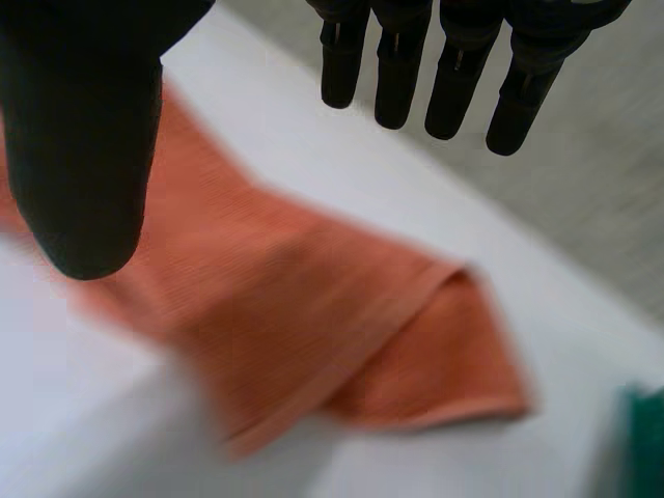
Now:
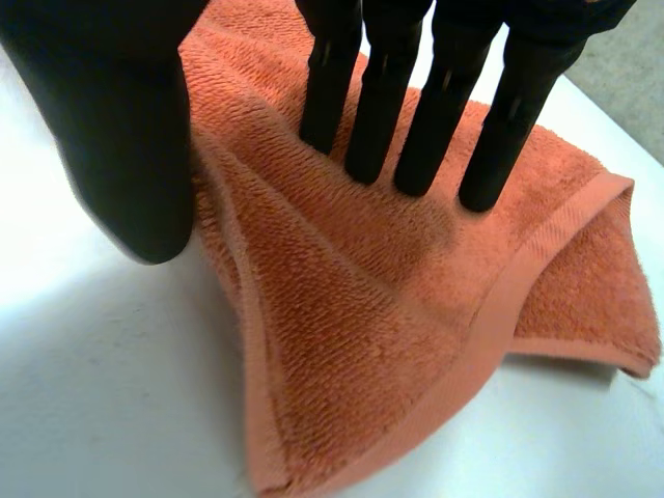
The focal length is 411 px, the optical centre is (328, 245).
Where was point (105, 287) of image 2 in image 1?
[135, 451]
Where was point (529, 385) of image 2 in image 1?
[450, 466]
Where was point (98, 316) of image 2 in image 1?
[133, 475]
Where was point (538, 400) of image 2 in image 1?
[458, 477]
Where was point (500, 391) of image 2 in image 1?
[428, 476]
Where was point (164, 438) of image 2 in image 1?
out of view
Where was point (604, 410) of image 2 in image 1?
[509, 475]
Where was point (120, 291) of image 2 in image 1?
[147, 451]
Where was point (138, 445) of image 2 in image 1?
out of view
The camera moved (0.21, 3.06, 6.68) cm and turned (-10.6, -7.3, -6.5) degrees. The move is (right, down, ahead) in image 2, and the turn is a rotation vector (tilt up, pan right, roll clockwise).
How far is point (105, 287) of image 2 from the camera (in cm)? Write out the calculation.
Match in image 1: (135, 451)
Lens distortion: small
Corrected for the turn = (135, 451) rotated by (10.6, 7.3, 6.5) degrees = (190, 338)
Shift in x = 190 - 105 = 85 px
Pixels from centre = 190 - 328 = -138 px
Depth = (focal length · move right - pixels from centre · move ahead) / shift = (411 · 0.21 - (-138) · 6.68) / 85 = (86.31 - (-921.84)) / 85 = 1008.15 / 85 = 11.9 cm
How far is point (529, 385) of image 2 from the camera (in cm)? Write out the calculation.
Match in image 1: (450, 466)
Lens distortion: small
Corrected for the turn = (450, 466) rotated by (10.6, 7.3, 6.5) degrees = (476, 397)
Shift in x = 476 - 529 = -53 px
Pixels from centre = 476 - 328 = 148 px
Depth = (focal length · move right - pixels from centre · move ahead) / shift = (411 · 0.21 - 148 · 6.68) / (-53) = (86.31 - 988.64) / (-53) = -902.33 / (-53) = 17.0 cm
